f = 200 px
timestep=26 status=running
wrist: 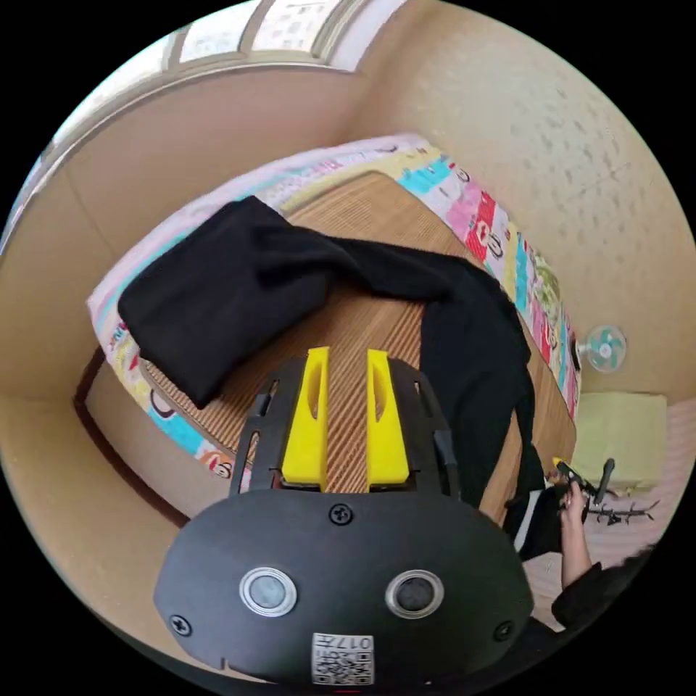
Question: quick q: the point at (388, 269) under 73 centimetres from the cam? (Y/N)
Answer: Y

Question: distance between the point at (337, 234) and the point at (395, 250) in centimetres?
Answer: 14.1

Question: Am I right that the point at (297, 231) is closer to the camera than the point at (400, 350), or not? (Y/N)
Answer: Y

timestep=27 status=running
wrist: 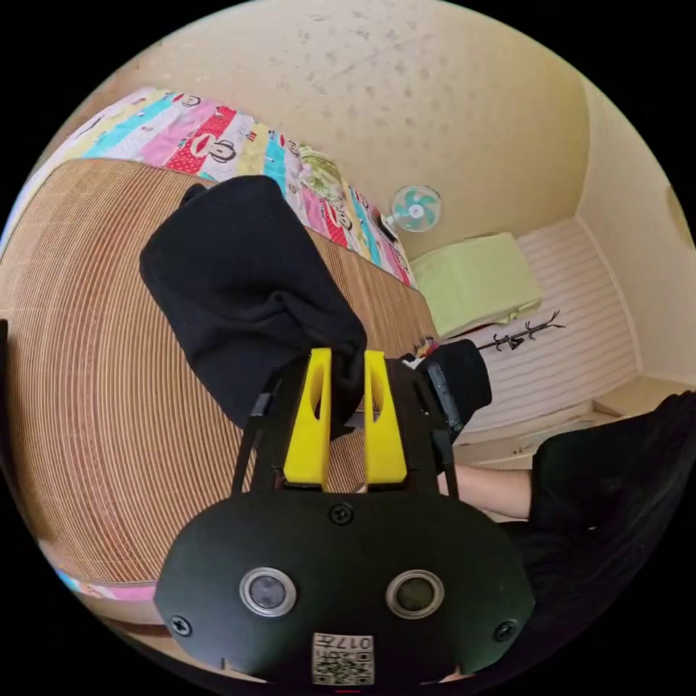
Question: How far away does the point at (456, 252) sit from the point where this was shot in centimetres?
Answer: 188.1

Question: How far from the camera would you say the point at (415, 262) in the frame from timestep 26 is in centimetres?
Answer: 45.0

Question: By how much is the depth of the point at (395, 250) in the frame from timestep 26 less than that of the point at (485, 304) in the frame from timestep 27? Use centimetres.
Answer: 140.0

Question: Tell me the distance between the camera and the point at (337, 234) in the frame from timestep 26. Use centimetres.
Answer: 41.5

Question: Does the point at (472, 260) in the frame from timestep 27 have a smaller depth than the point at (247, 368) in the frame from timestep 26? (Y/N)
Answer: N

